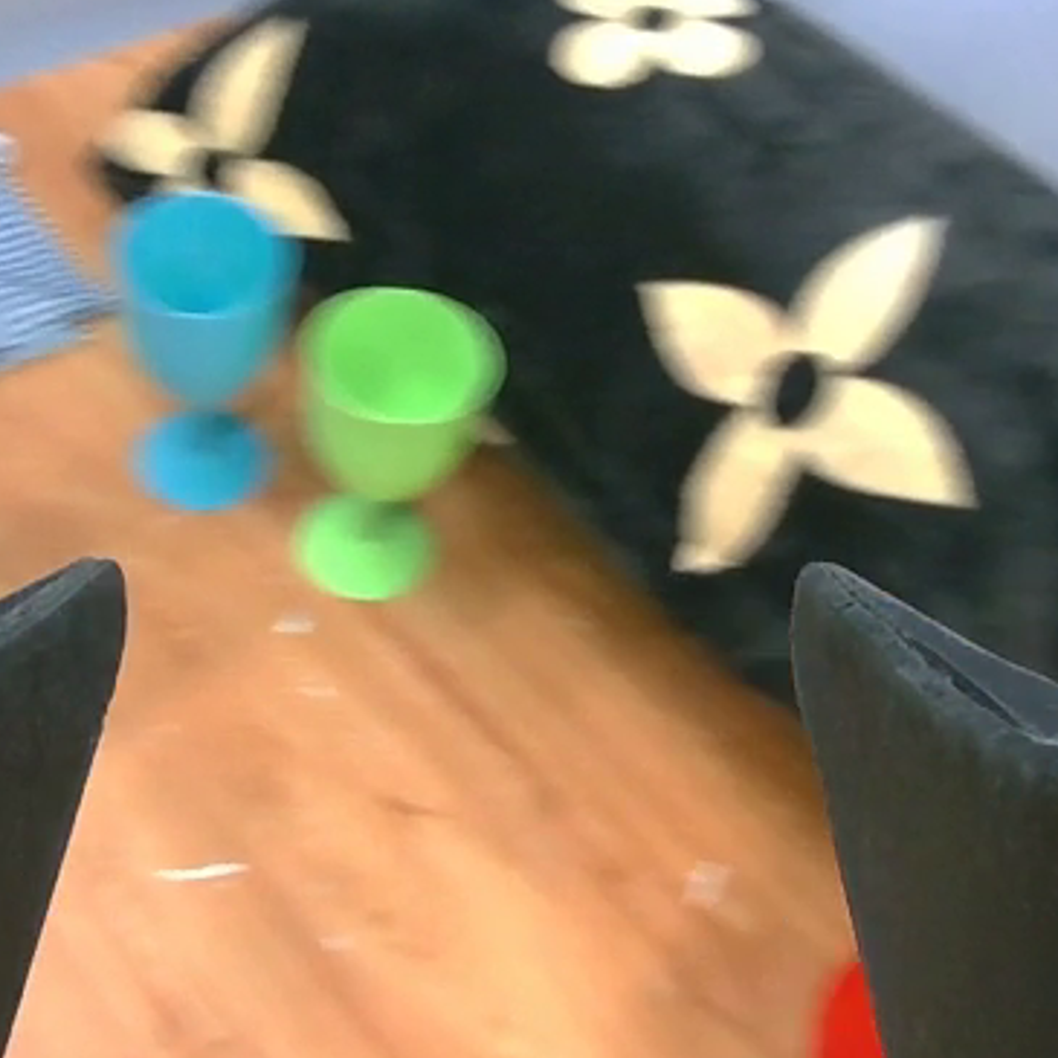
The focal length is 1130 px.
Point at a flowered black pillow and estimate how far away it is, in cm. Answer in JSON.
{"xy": [810, 328], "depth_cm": 50.3}
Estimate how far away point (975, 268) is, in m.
0.506
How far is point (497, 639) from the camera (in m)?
0.630
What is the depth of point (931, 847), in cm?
10.2
